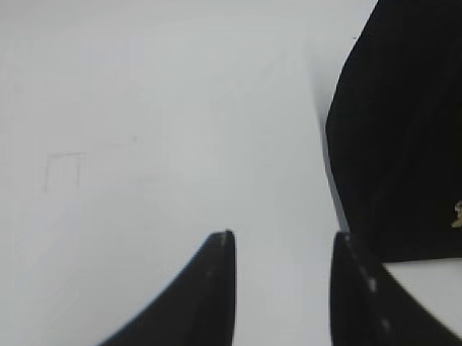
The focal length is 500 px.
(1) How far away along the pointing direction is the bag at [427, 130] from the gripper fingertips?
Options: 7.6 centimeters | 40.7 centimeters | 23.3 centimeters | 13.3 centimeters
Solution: 7.6 centimeters
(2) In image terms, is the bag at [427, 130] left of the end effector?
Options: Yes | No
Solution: No
